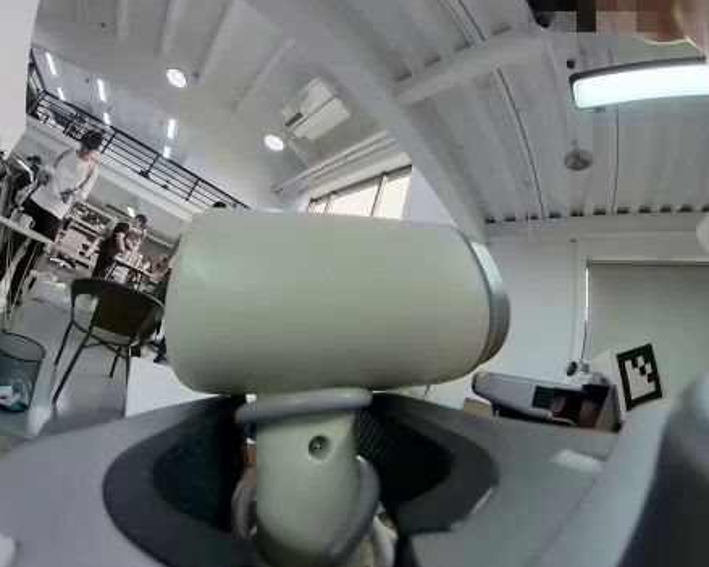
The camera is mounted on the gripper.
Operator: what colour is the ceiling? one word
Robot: White
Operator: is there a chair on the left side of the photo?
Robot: Yes, there's a dark chair on the left.
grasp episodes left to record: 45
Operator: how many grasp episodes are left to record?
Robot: There are 45 grasp episodes left to record.
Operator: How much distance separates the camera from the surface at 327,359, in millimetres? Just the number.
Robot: 71
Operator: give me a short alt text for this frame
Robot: A pale green hair-dryer-shaped object seen close up from a wrist camera in a bright, high-ceilinged workspace.
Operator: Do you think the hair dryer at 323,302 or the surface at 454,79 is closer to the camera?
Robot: hair dryer at 323,302
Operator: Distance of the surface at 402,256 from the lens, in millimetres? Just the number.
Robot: 80
